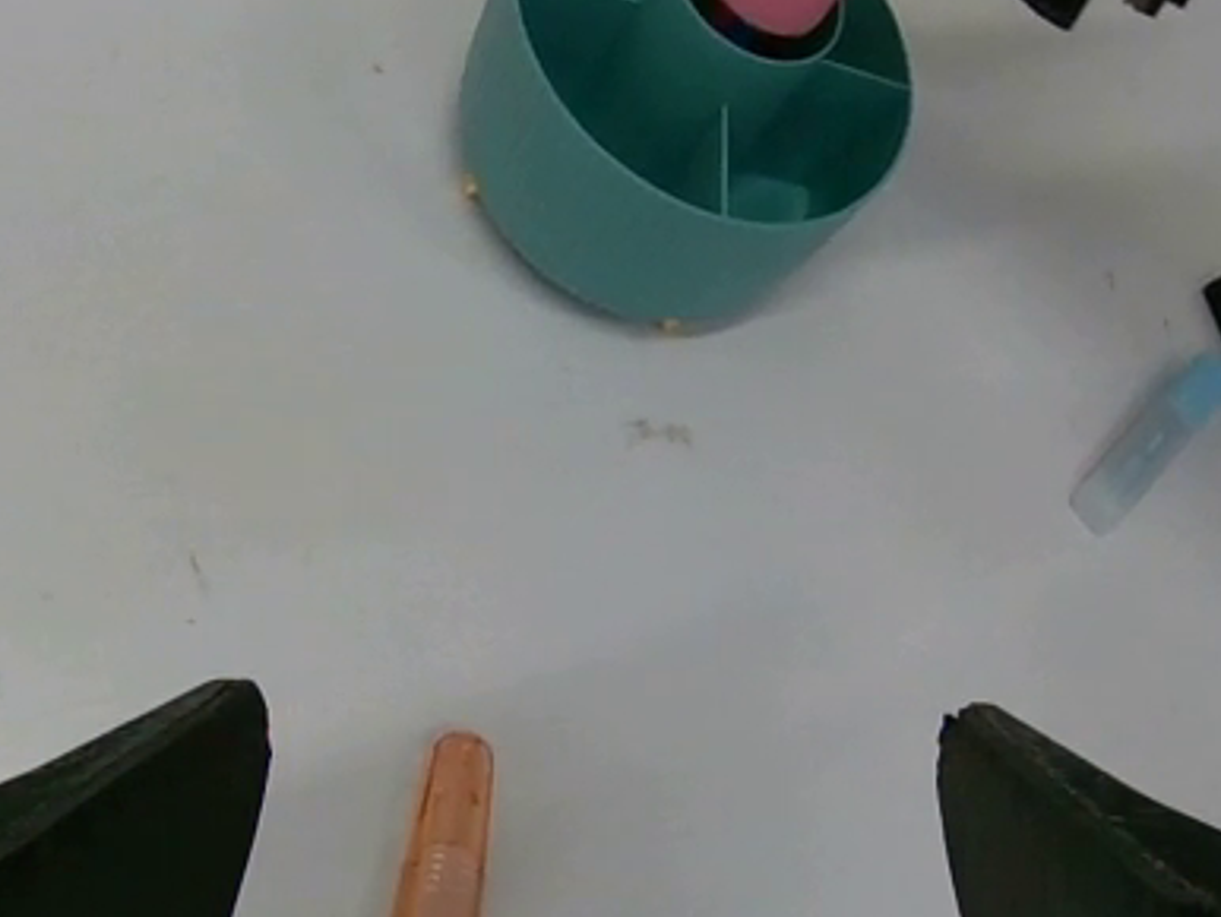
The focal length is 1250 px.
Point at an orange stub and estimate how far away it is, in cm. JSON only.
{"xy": [438, 909], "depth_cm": 38.4}
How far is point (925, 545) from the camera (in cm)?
50.7
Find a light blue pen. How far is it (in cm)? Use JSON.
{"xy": [1197, 387], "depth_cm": 57.2}
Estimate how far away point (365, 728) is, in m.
0.40
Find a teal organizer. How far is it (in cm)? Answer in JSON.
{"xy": [691, 197], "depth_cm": 42.6}
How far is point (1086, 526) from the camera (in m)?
0.54
